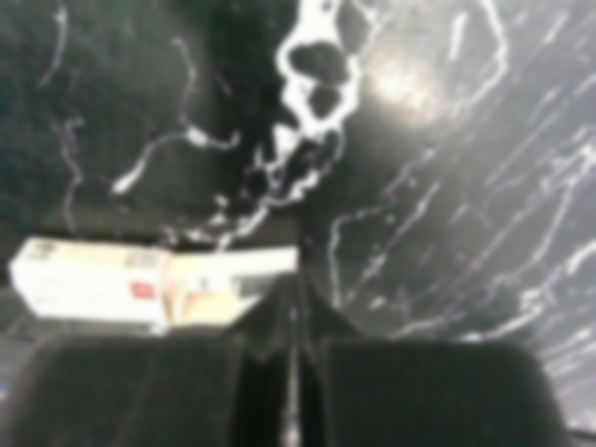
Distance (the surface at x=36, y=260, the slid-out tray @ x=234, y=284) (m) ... 0.073
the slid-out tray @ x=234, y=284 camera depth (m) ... 0.152
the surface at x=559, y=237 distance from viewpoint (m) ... 0.142
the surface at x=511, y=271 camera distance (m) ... 0.155
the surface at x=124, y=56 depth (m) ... 0.097
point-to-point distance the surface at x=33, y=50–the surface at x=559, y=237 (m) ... 0.186
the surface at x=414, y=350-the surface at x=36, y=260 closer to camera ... surface at x=414, y=350
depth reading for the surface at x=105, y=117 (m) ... 0.109
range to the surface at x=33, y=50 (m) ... 0.096
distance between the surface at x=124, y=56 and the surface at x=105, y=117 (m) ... 0.021
